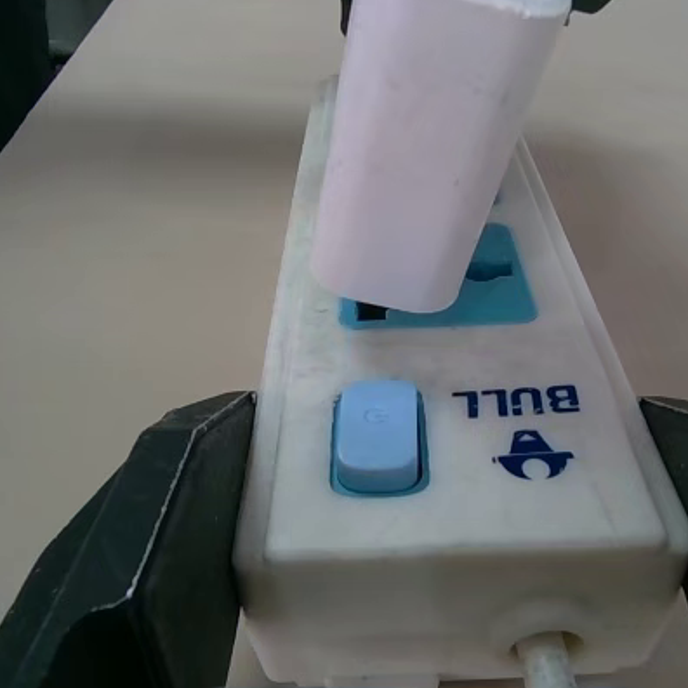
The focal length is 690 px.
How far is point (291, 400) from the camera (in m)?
0.10
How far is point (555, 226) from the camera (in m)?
0.13
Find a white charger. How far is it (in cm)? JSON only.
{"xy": [438, 119], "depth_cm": 8.1}
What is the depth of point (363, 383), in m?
0.09
